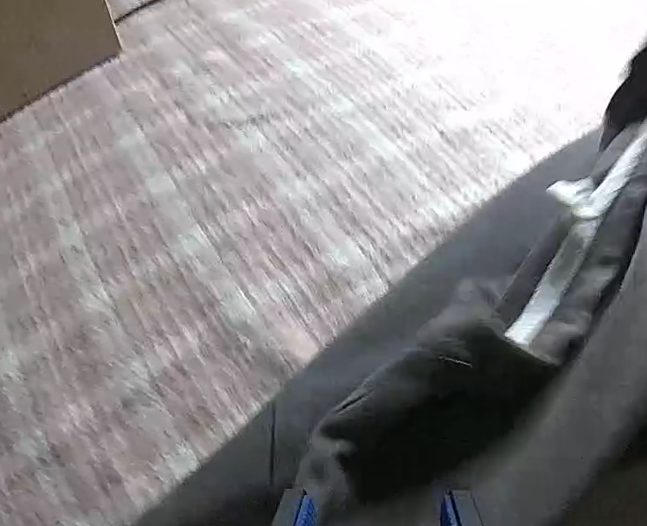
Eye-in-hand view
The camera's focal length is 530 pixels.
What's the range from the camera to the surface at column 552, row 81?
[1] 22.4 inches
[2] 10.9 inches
[2]
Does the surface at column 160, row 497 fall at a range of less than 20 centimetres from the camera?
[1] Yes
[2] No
[1]
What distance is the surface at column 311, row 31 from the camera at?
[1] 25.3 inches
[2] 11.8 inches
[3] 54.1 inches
[2]
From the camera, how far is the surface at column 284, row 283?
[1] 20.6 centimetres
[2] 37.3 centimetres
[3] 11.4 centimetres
[1]
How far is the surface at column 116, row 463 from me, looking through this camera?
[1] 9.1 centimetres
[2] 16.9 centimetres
[2]
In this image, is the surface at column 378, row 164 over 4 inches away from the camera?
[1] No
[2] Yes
[2]
